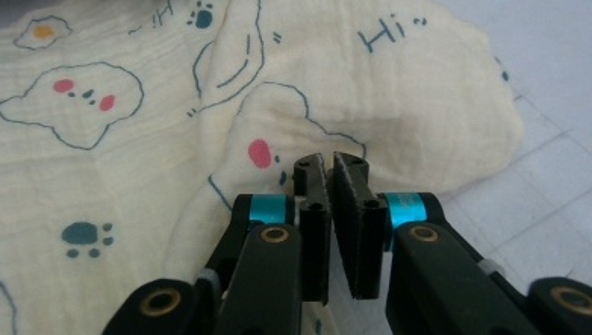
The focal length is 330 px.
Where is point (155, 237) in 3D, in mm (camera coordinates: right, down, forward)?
(-51, 25, 119)

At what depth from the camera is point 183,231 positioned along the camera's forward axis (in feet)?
0.32

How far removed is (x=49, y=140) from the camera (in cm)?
14.8

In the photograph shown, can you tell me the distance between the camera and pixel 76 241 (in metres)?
0.12

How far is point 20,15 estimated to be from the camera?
198 millimetres

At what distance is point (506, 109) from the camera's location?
0.10 meters

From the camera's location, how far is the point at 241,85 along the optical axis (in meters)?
0.13

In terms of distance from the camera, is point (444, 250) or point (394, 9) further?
point (394, 9)

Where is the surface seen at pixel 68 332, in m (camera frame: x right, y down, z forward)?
(-0.075, 0.055, 0.107)

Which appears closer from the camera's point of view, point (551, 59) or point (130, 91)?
point (551, 59)

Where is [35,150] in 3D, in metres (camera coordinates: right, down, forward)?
(-0.117, -0.008, 0.146)

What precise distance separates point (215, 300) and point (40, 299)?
93mm

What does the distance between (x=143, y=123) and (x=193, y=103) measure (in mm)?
24

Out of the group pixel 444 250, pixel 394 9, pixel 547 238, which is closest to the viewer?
pixel 444 250

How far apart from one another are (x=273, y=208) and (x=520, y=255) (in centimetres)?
7.7

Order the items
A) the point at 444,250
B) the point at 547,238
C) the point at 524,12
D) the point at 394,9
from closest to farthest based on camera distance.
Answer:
1. the point at 444,250
2. the point at 547,238
3. the point at 394,9
4. the point at 524,12

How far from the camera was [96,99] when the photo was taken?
15.6cm

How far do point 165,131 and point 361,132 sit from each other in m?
0.09

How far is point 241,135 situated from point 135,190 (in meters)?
0.05

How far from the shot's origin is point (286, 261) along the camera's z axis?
60mm

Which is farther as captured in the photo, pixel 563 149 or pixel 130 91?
pixel 130 91

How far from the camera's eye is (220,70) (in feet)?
0.47

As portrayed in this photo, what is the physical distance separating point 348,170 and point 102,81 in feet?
0.45
